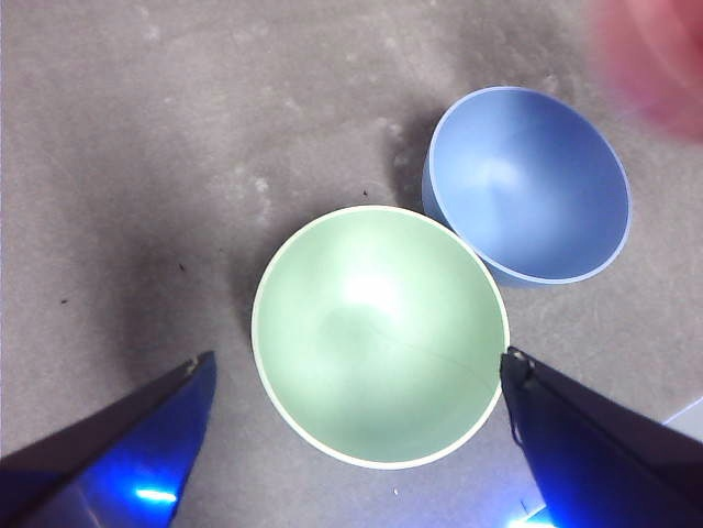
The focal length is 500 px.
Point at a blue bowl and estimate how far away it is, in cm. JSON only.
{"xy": [531, 184], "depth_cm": 40.5}
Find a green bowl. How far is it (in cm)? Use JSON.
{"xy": [380, 337], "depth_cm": 35.4}
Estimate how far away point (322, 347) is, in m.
0.341
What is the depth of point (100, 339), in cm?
32.2
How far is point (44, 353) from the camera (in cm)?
31.2
